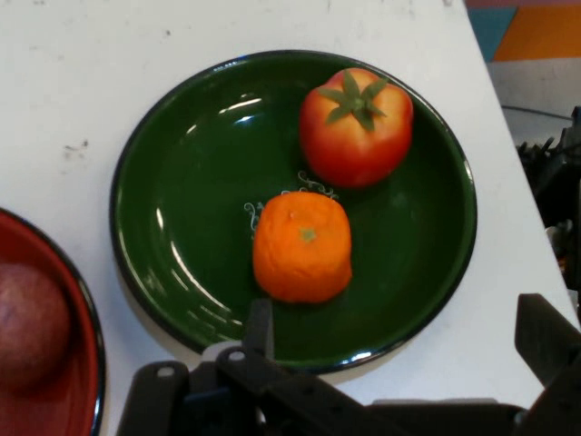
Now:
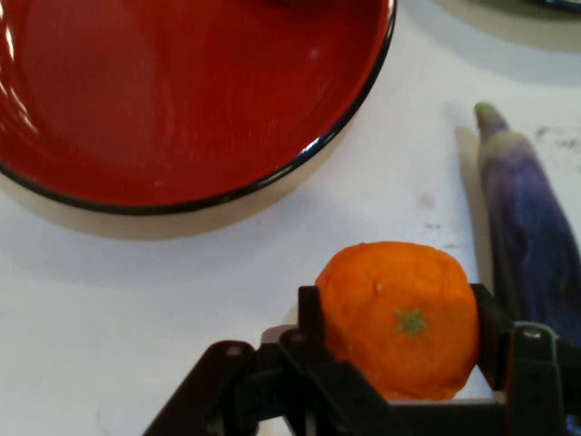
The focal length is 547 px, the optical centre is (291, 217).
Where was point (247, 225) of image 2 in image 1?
out of view
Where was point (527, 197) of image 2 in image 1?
out of view
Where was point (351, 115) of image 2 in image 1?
out of view
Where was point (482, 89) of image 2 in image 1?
out of view
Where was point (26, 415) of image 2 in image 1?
out of view
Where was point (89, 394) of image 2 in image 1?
out of view
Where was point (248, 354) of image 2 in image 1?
on the gripper
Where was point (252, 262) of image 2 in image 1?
out of view
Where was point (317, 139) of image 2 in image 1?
out of view
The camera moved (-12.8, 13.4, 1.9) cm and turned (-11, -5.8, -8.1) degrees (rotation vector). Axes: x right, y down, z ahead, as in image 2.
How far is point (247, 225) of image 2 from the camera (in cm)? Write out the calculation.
Match in image 1: out of view, so can't triangulate
Depth by eye ≈ 28.8 cm
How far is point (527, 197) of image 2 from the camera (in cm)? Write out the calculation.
Match in image 1: out of view, so can't triangulate
Depth by eye ≈ 25.2 cm
